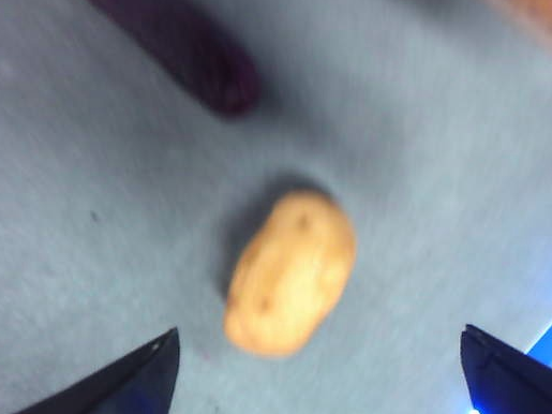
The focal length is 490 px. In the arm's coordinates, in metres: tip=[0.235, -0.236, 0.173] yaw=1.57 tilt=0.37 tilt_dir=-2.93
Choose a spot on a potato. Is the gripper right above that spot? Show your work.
Potato: at (289, 272)
Going straight down, the gripper lands at: (340, 297)
Error right in the picture ≈ -0.025 m
Error up in the picture ≈ 0.014 m
Picture right, in the arm's axes = (cos(yaw), sin(yaw)) = (cos(1.57), sin(1.57)) = (0.001, 1.000)
Picture up, in the arm's axes = (-sin(yaw), cos(yaw)) = (-1.000, 0.001)
Move = error right × picture right + error up × picture up = -0.025 × (0.001, 1.000) + 0.014 × (-1.000, 0.001) = (-0.014, -0.025) m
Goal = tip + move = (0.235, -0.236) + (-0.014, -0.025) = (0.221, -0.261) m
Length of the move = √((-0.014)² + (-0.025)²) = 0.029 m
Lined up (within 0.02 m)? 0.029 ≥ 0.02, so no
